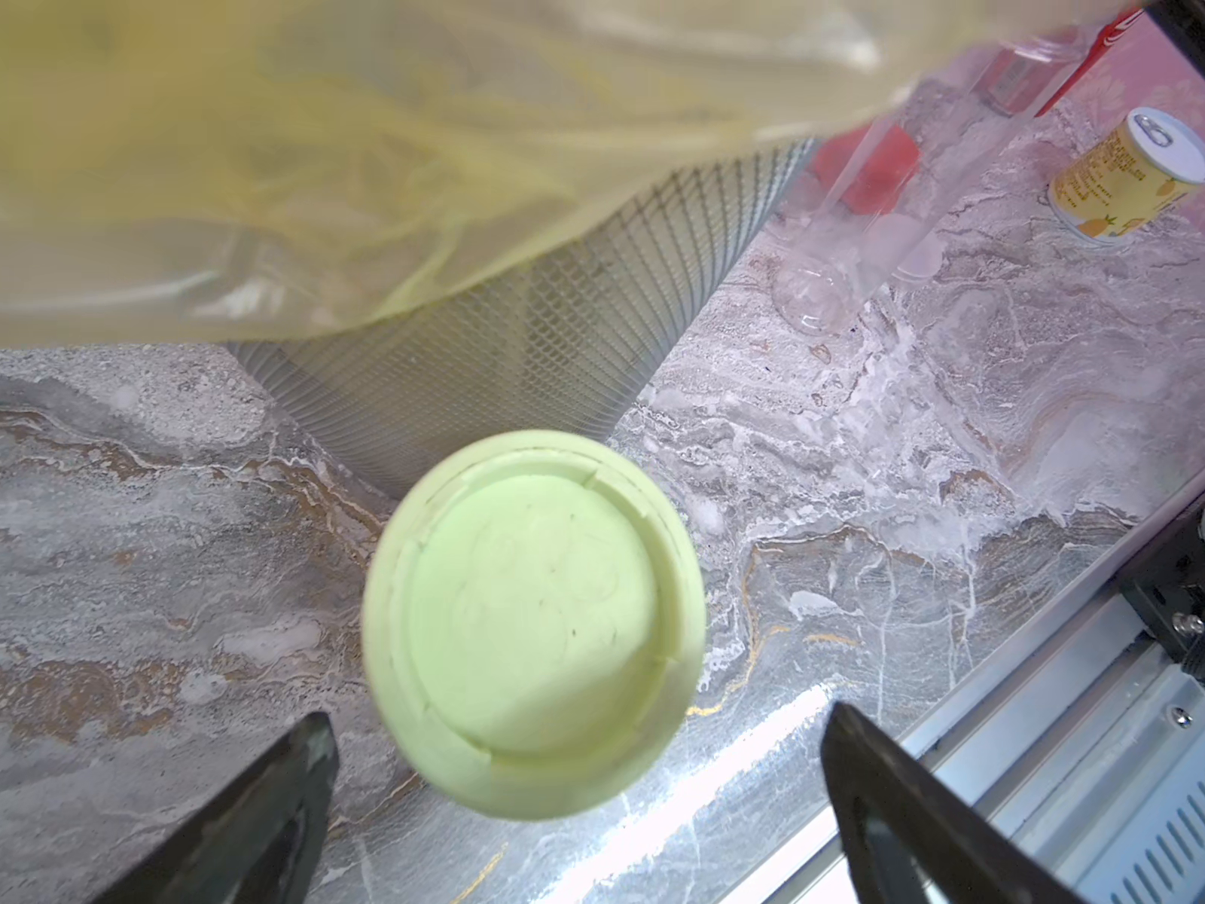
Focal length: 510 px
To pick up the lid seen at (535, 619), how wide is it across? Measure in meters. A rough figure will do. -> Approx. 0.08 metres.
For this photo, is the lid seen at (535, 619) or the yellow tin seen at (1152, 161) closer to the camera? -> The lid.
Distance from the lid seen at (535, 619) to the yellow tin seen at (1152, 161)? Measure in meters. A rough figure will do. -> Approx. 0.57 metres.
